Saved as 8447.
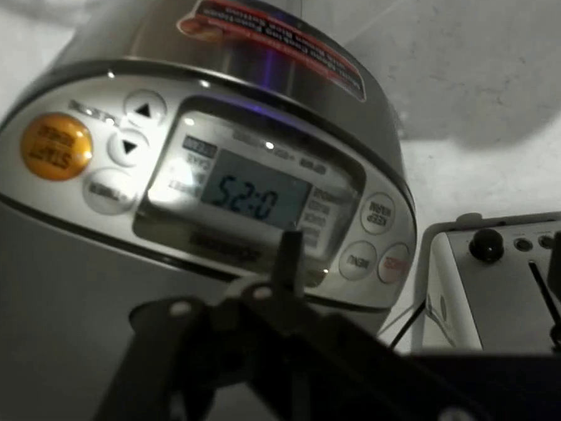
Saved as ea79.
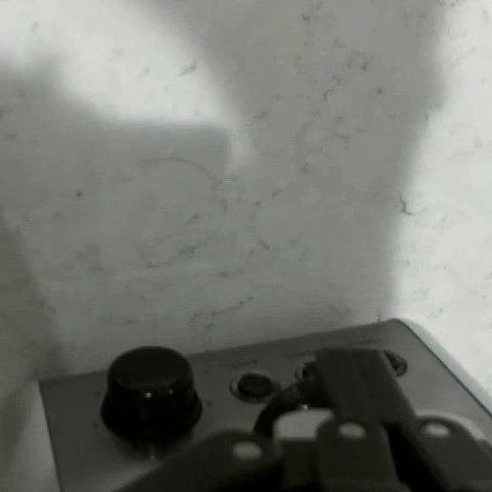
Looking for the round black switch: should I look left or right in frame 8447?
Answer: right
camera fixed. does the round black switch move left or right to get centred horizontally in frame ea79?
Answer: right
